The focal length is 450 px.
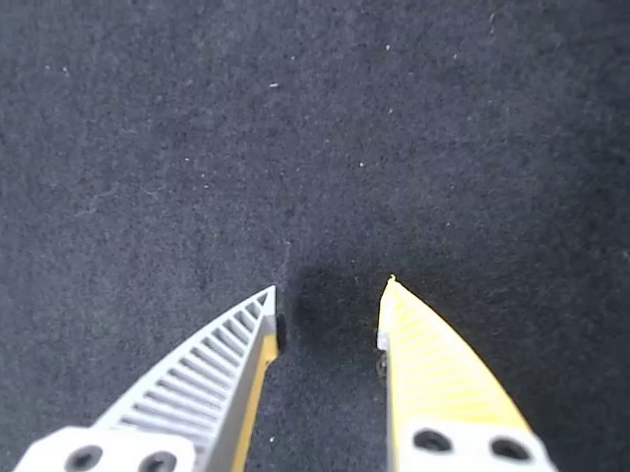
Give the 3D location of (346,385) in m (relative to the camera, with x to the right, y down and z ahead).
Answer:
(0.012, 0.045, 0.129)

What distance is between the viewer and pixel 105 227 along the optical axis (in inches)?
5.24

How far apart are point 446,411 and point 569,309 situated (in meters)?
0.06

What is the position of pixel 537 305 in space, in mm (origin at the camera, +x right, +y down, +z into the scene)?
(63, 20, 121)

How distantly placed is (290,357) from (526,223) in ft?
0.24

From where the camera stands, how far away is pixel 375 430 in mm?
130

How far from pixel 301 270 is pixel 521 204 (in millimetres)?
62

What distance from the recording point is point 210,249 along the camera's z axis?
0.13m

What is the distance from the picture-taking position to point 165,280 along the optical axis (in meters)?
0.13

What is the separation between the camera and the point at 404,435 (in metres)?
0.07

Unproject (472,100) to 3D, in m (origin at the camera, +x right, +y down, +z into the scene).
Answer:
(0.044, -0.034, 0.118)

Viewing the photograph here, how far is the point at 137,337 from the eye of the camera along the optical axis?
135 millimetres

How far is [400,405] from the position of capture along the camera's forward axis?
0.08 metres

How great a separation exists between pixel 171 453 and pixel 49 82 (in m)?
0.11

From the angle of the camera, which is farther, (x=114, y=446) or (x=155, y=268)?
(x=155, y=268)

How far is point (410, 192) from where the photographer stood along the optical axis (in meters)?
0.12

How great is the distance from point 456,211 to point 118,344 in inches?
4.18

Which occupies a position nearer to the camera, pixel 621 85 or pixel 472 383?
pixel 472 383

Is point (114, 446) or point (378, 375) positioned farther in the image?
point (378, 375)

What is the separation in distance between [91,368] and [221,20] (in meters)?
0.11

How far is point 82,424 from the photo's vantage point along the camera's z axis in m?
0.14
